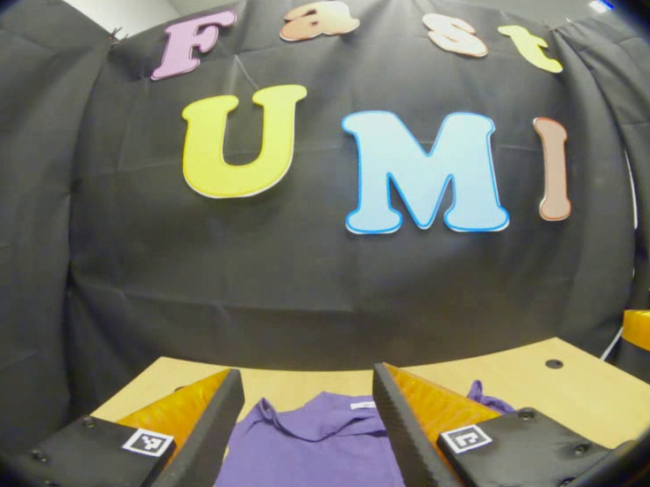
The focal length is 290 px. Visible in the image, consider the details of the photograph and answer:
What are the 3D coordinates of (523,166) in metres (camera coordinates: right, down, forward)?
(0.501, -0.216, 0.558)

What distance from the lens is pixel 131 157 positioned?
0.608m

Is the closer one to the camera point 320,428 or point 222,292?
point 320,428

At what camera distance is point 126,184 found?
617 millimetres

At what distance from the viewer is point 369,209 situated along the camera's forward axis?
586mm

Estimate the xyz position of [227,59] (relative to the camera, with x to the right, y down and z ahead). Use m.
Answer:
(-0.248, -0.556, 0.567)

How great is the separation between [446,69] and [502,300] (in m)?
0.674

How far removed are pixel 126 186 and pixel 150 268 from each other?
26.4 centimetres

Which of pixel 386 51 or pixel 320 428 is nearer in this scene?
pixel 320 428

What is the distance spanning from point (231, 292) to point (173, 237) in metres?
0.210

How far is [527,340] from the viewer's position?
0.629 m

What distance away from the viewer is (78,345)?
67.0 centimetres

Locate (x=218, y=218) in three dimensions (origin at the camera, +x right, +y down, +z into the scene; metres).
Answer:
(-0.241, -0.064, 0.608)

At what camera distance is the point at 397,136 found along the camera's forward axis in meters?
0.562

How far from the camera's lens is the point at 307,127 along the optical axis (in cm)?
57.9

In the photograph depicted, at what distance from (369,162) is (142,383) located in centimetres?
77.2

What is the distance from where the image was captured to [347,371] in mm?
624

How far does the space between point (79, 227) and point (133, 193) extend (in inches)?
10.75

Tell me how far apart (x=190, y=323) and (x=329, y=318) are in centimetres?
35.9

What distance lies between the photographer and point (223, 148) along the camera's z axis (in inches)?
23.37

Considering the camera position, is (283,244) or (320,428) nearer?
(320,428)
